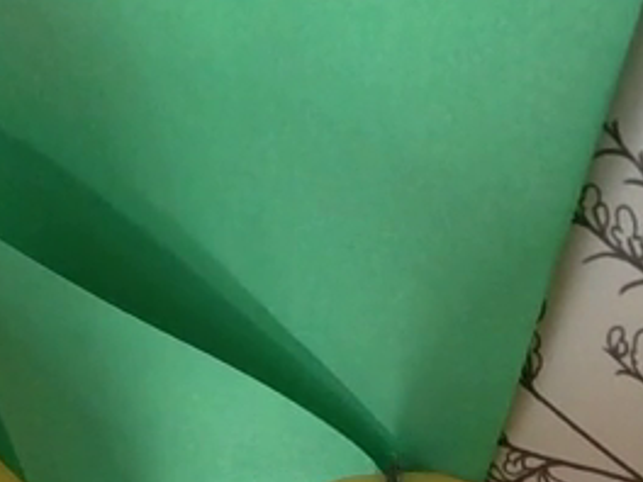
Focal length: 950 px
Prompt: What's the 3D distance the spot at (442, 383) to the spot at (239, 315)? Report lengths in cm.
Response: 2.6 centimeters

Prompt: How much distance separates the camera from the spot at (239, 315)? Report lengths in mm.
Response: 103 millimeters

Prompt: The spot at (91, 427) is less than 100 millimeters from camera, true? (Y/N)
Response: N

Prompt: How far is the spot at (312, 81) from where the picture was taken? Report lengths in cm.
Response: 8.5 centimeters

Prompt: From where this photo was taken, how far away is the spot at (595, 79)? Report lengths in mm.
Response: 67 millimeters

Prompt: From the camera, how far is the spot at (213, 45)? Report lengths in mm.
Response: 93 millimeters

